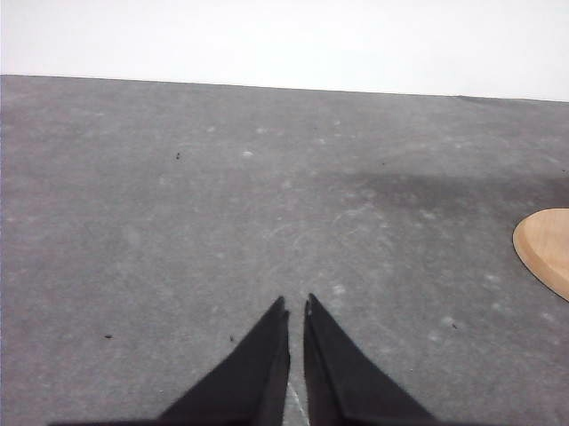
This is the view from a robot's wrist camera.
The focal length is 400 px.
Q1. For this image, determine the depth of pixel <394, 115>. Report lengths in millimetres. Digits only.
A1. 625

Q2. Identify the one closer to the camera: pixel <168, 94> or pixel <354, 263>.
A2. pixel <354, 263>

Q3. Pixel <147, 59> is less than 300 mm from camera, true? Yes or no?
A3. No

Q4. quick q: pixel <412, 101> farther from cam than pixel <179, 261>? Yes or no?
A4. Yes

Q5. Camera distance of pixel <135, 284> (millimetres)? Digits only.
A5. 281

